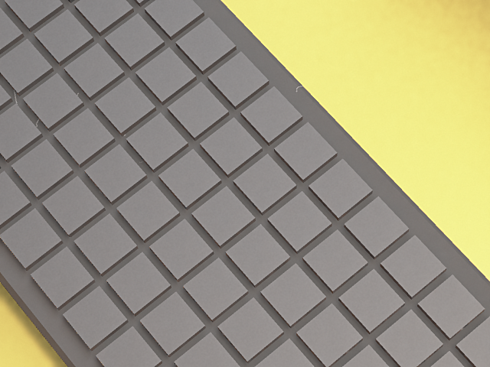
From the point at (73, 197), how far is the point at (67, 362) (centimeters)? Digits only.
5.9
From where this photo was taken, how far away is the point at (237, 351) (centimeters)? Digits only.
45.6
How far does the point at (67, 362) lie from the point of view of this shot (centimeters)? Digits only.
46.0
